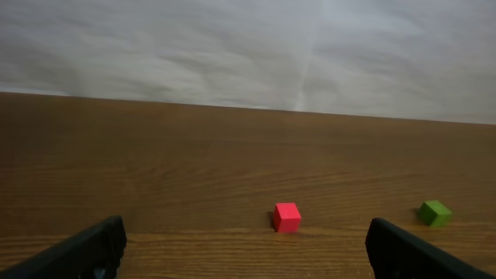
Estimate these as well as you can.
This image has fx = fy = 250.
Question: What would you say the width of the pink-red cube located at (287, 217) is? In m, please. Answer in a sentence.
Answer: Measured across, the pink-red cube located at (287, 217) comes to 0.035 m.

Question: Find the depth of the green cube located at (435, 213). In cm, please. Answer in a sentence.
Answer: From the lens, the green cube located at (435, 213) is about 35.4 cm away.

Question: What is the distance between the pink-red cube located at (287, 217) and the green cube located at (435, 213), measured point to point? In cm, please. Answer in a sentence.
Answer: The distance of the pink-red cube located at (287, 217) from the green cube located at (435, 213) is about 22.5 cm.

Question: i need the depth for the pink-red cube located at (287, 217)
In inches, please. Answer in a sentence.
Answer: The pink-red cube located at (287, 217) appears at a camera distance of 12.2 in.

